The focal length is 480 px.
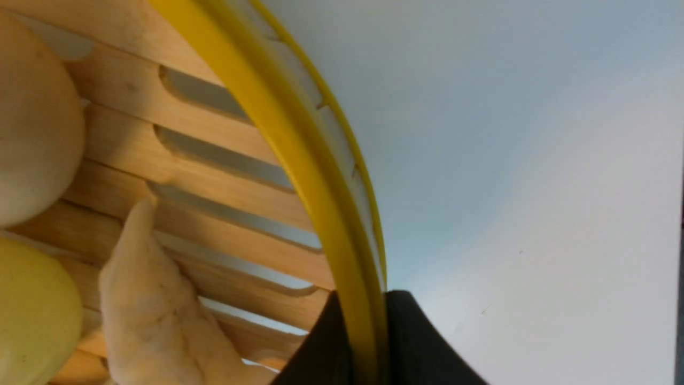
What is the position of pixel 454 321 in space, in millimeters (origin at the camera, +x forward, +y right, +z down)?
(248, 52, 61)

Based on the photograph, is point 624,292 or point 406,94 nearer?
point 406,94

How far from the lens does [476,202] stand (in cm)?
22.1

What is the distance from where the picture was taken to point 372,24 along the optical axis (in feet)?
0.60

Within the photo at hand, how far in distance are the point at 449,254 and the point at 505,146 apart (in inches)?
2.21

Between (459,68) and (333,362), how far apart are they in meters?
0.14

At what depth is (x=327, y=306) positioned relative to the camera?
0.10m

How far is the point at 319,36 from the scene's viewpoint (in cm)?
17.9

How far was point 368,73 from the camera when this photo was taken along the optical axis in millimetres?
186

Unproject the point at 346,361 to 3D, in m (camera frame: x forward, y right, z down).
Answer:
(0.085, -0.001, 0.028)

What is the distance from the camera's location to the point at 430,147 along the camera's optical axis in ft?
0.67

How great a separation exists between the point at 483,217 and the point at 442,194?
26 mm

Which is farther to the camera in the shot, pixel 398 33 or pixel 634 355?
pixel 634 355

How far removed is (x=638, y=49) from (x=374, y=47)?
0.12 metres

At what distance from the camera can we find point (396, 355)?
0.09 m

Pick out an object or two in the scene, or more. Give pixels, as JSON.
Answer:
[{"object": "loose food", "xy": [155, 316]}, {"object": "steamer", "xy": [214, 176]}]

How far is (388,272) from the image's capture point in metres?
0.23
